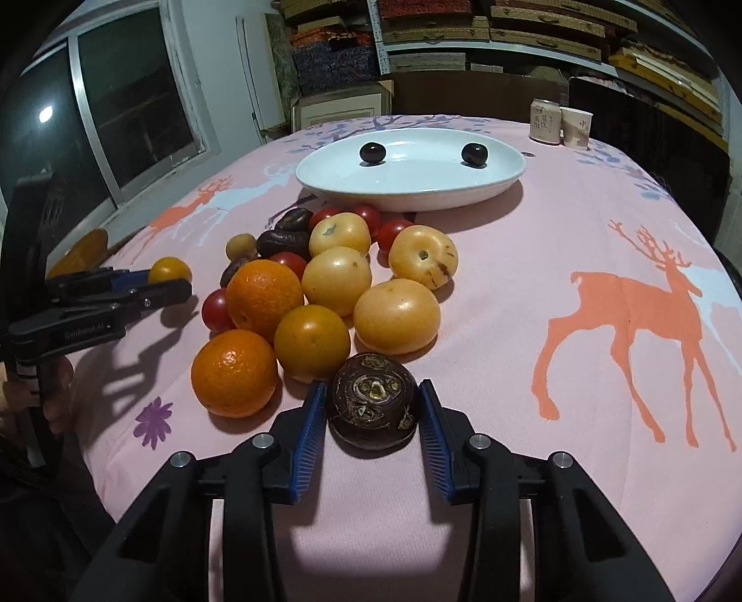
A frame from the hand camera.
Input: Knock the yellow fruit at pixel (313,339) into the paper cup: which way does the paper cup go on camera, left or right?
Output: right
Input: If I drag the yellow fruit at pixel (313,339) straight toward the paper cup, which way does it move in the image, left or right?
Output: right
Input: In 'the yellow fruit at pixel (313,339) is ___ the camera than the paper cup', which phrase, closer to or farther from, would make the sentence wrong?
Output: farther from
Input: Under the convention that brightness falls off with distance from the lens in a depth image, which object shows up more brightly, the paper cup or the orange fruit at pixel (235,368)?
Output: the orange fruit
